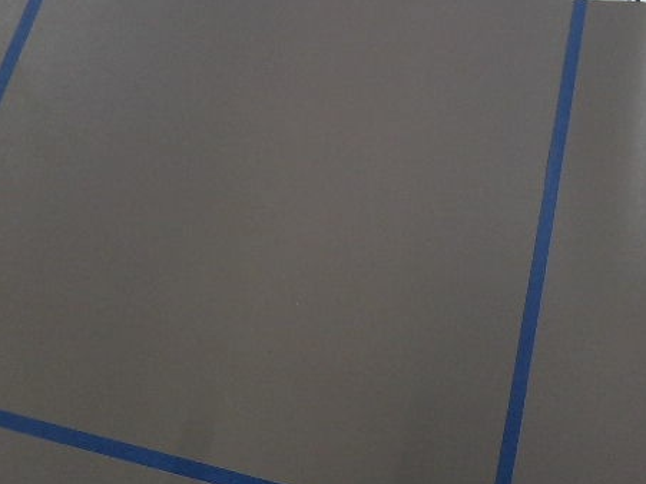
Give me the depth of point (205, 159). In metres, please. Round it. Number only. 0.47
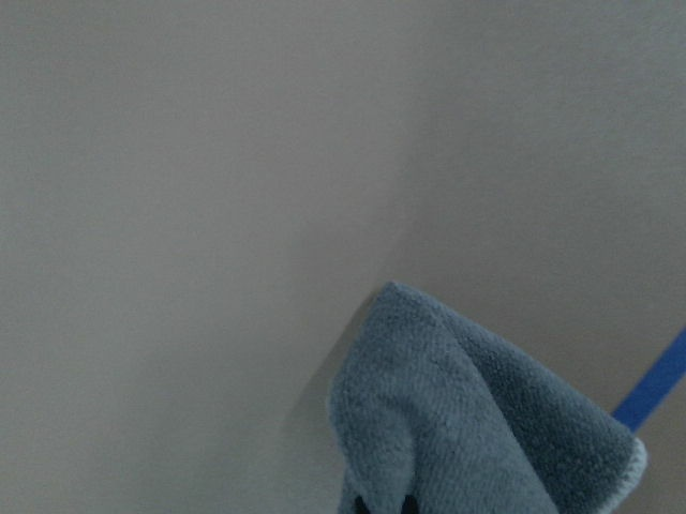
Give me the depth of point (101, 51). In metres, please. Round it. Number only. 0.22
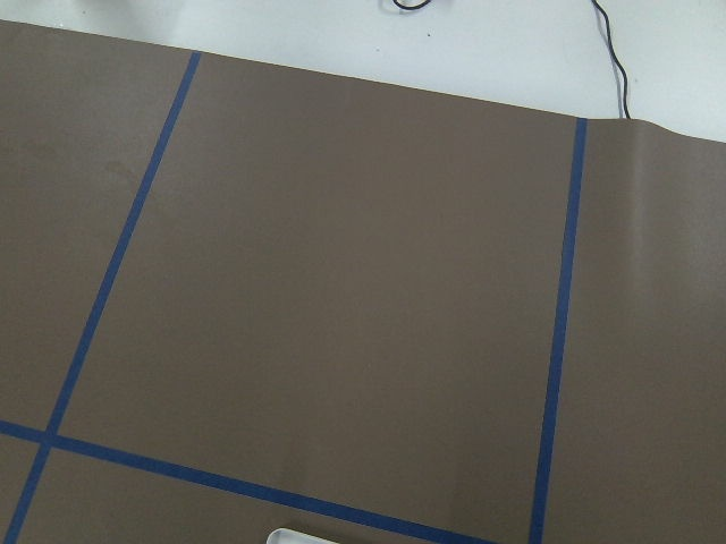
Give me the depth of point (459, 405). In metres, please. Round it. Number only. 0.44
